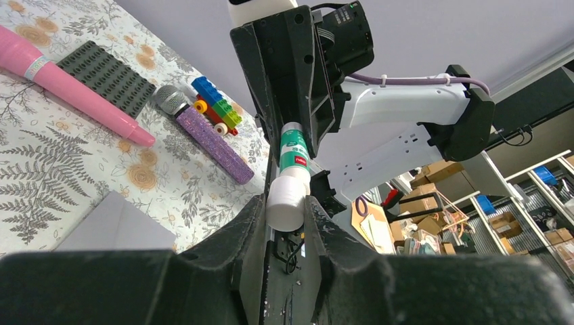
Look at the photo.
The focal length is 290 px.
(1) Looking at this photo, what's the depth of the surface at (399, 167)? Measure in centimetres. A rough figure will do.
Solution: 51
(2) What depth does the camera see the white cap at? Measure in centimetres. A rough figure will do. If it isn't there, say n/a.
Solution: 14
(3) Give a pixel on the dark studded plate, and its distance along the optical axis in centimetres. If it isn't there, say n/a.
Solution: (108, 74), 48 cm
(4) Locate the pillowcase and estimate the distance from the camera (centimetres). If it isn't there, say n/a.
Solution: n/a
